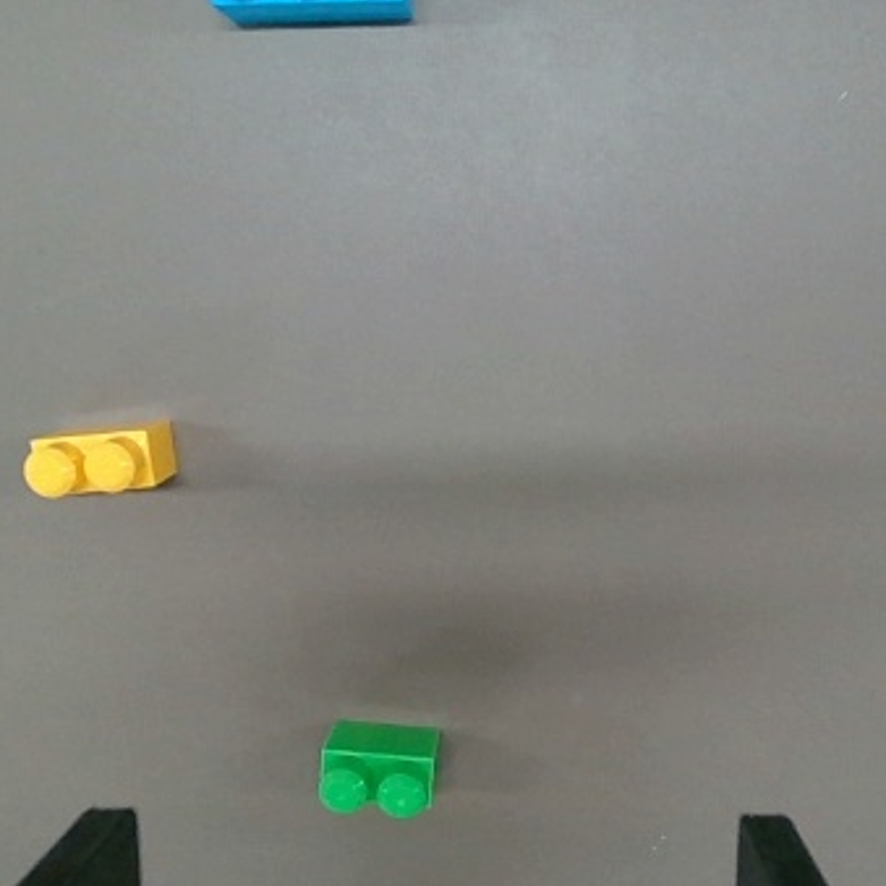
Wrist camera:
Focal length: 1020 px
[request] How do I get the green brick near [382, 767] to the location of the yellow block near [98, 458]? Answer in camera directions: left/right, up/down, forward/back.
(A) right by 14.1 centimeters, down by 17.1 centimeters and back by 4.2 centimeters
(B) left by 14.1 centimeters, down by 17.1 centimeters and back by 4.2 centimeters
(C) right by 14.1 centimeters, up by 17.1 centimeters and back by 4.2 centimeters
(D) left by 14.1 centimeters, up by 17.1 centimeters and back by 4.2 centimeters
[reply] D
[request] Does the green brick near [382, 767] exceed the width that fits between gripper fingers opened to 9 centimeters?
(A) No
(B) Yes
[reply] A
